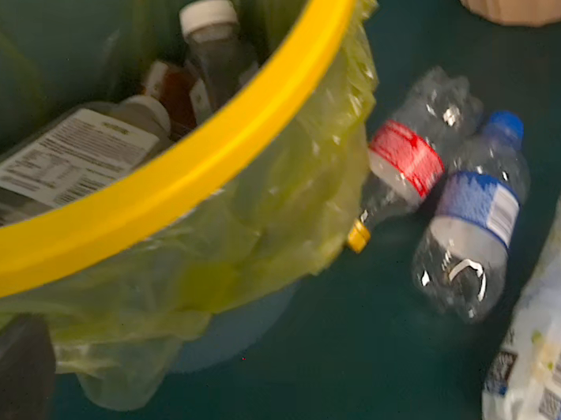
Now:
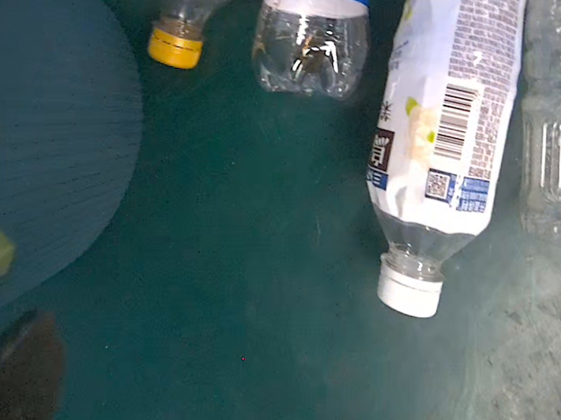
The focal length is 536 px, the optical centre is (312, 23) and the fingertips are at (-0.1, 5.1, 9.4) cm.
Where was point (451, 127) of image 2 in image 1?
out of view
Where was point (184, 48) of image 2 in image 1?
[361, 234]
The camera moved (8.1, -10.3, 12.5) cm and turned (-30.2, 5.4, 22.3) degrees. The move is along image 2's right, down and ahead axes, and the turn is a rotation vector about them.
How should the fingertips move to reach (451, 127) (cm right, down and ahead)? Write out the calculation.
In image 1: out of view, so can't triangulate
Depth by eye ≈ 24.5 cm
Right of the camera ≈ 6.4 cm
Down from the camera ≈ 4.4 cm
From the fingertips = (right, down, depth) - fingertips = (6.4, 4.4, 24.5) - (-0.1, 5.1, 9.4) = (6.5, -0.7, 15.1) cm
Between the fingers? no
